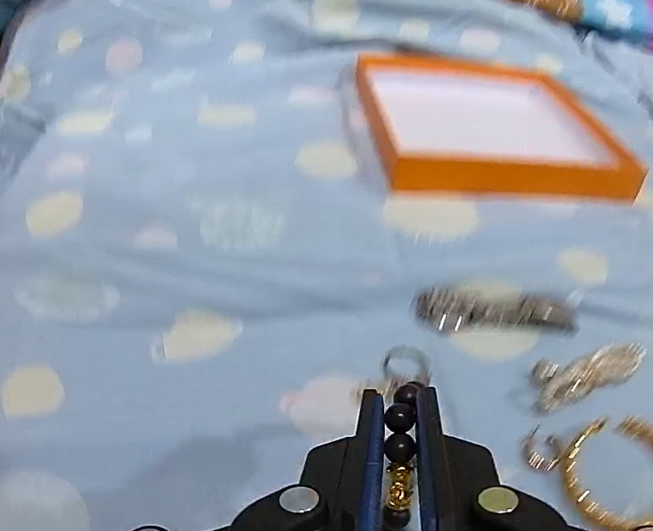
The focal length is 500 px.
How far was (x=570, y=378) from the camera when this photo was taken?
8.05 inches

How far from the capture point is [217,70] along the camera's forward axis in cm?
48.2

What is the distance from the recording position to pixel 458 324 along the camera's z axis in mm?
242

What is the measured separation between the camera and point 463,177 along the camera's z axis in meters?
0.32

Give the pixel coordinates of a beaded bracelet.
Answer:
[399, 445]

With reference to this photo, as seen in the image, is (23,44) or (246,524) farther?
(23,44)

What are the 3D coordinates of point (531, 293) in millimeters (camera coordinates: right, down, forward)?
(110, 15, 253)

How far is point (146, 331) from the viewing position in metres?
0.23

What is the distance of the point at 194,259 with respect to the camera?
274 millimetres

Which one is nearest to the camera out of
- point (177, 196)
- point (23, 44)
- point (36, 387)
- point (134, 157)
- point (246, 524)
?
point (246, 524)

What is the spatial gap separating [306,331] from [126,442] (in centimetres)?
10.0

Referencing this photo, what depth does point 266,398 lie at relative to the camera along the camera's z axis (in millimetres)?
210

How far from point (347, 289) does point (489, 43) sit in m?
0.41

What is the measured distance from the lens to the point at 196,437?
0.636 ft

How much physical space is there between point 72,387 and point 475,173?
0.889ft

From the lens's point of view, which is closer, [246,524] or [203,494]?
[246,524]

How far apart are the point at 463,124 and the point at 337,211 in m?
0.18

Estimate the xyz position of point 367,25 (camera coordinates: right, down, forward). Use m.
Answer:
(0.042, -0.287, 0.549)
